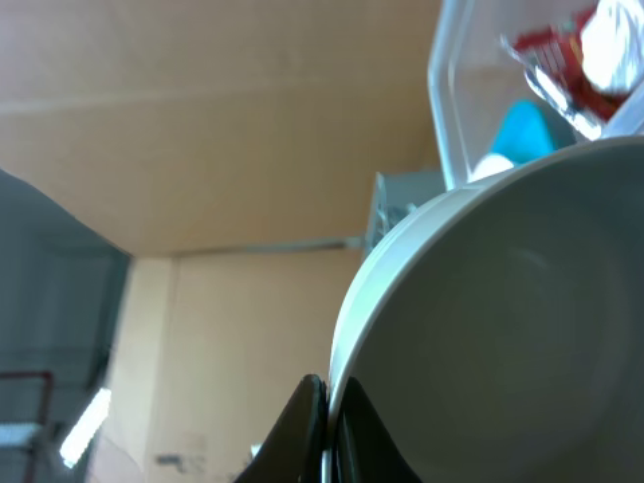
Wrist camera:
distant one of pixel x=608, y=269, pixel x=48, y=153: pixel x=48, y=153
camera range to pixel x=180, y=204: 35 inches
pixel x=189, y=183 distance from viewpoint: 32 inches
